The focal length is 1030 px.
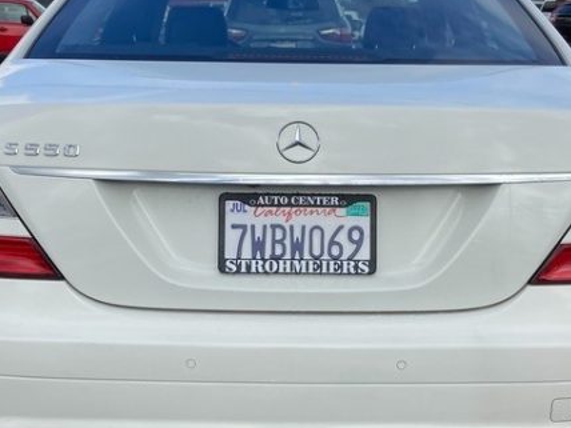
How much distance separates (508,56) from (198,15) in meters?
0.94

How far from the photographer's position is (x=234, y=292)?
7.71 feet

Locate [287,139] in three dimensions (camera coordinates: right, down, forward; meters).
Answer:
(0.00, -0.17, 2.30)

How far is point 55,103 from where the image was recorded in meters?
2.37

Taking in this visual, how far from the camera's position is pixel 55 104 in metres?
2.36

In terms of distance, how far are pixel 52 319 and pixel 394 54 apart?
1274mm

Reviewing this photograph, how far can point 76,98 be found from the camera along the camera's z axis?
2.38 m

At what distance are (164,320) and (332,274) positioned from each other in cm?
40

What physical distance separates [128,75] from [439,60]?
0.91 meters

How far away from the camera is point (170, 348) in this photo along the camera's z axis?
230cm

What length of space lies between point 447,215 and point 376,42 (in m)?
0.88

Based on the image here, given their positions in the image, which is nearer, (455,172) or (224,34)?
(455,172)

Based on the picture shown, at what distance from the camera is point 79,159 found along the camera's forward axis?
2321 mm

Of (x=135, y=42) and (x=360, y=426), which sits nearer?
(x=360, y=426)

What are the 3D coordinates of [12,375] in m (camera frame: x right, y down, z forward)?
(-0.62, 0.37, 2.34)

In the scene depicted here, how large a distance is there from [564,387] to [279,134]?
2.86ft

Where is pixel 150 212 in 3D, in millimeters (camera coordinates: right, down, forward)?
(-309, -3, 2351)

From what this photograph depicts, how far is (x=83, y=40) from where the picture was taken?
9.82ft

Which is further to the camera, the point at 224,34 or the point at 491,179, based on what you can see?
the point at 224,34

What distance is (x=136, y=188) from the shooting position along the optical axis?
92.2 inches

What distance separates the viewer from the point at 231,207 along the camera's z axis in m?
2.34
